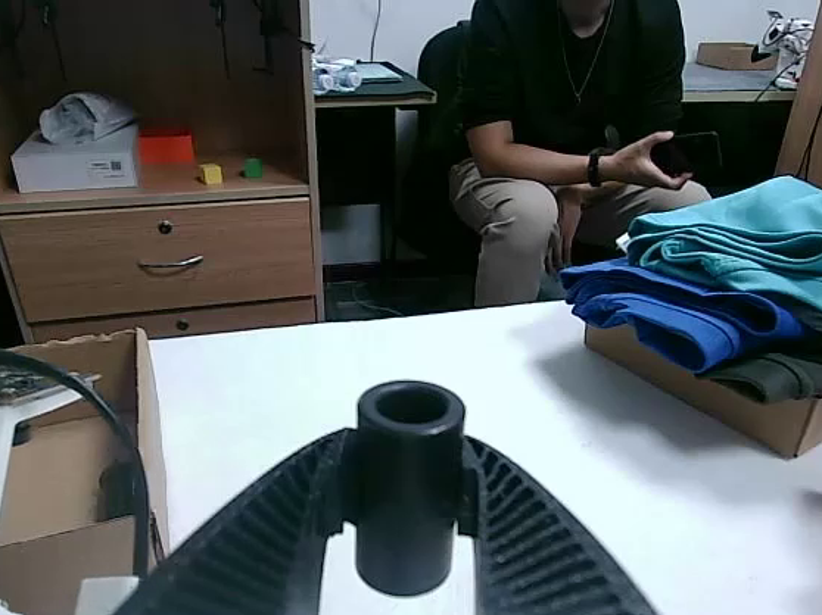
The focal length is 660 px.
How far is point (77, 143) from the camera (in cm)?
105.8
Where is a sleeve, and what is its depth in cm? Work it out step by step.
Position in the image: (408, 508)
Edges: (403, 596), (410, 382)
Span in pixels = √((410 − 403)² + (596 − 382)²) = 214 px
Real span ≈ 4.2 cm
Distance = focal length × real span ÷ span in pixels = 660 × 4.2 ÷ 214 = 13.0 cm
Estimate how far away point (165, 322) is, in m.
1.099
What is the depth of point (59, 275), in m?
1.014
